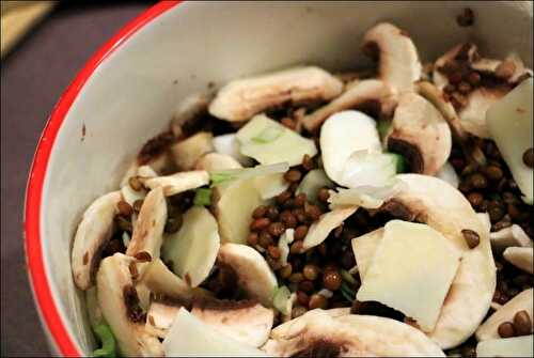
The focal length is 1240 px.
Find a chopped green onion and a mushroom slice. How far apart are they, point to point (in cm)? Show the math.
Chopped green onion: pixel (246, 173), depth: about 40.2 cm
Mushroom slice: pixel (472, 264), depth: about 37.4 cm
Difference across the image: about 7.4 cm
Depth difference = 40.2 - 37.4 = 2.8 cm
Straight-line distance = sqrt(difference across the image^2 + depth difference^2) = sqrt(7.4^2 + 2.8^2) = 7.9 cm
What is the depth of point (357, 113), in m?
0.422
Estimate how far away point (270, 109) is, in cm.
43.2
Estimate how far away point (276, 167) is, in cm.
40.2
